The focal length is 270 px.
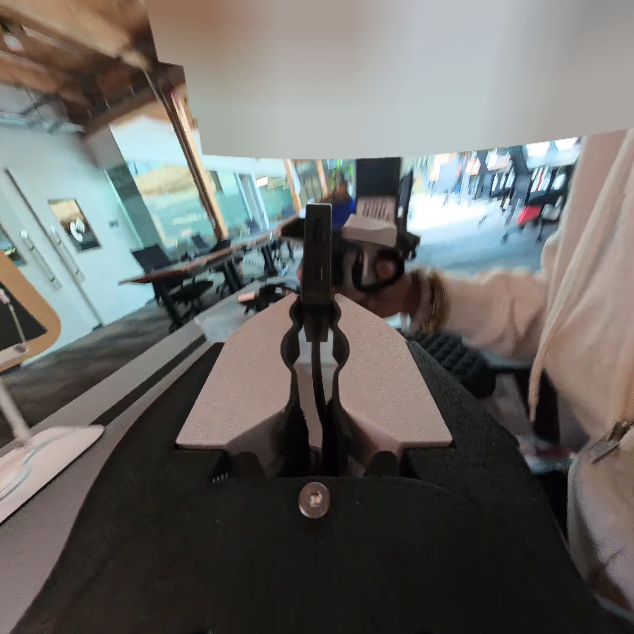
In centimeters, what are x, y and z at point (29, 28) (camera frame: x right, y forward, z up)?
(-319.4, 295.2, 320.1)

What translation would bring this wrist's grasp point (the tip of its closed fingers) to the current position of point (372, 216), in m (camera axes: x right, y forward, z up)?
(0.058, 0.132, 0.094)

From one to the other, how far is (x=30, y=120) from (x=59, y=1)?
1.68 meters

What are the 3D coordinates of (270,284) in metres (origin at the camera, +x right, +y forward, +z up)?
(-0.080, 0.453, 0.055)

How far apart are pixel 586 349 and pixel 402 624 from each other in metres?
0.24

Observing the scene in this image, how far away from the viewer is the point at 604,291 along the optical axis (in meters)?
0.18

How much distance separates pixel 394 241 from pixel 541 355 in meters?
0.18

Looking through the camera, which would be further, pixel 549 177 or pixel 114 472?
pixel 549 177

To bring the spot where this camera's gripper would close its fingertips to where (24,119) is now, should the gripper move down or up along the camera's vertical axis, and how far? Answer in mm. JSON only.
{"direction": "up", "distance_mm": 2627}

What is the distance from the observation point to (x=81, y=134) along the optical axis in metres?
4.47

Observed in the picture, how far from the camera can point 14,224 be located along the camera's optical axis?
3579 mm

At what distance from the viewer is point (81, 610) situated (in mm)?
38

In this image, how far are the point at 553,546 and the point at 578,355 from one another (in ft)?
0.73

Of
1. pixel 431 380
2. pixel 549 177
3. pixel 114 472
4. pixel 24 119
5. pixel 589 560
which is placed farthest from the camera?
pixel 24 119

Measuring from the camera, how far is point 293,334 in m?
0.10

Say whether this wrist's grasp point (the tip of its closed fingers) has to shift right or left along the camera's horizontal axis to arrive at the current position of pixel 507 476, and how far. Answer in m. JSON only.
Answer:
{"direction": "right", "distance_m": 0.041}

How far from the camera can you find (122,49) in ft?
10.73

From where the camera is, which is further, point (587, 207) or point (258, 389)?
point (587, 207)

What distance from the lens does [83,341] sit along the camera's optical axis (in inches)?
153.22

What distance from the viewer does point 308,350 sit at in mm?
472

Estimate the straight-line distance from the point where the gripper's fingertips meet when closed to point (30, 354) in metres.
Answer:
0.47

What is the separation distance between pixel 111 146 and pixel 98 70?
112.1 cm

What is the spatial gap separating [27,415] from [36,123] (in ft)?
13.62

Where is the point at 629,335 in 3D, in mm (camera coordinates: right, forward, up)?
(192, 163, -11)

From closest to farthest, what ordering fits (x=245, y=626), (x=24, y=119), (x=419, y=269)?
(x=245, y=626) < (x=419, y=269) < (x=24, y=119)

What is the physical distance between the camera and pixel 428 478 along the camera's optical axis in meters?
0.06

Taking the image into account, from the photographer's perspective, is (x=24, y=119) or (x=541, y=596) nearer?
(x=541, y=596)
